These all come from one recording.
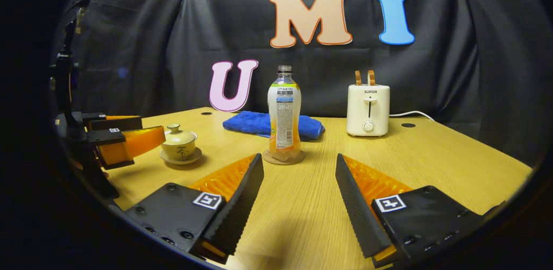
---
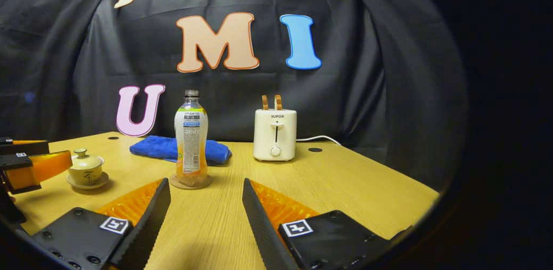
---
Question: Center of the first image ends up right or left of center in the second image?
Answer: left

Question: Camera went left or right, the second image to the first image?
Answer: left

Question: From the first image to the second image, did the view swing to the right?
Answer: yes

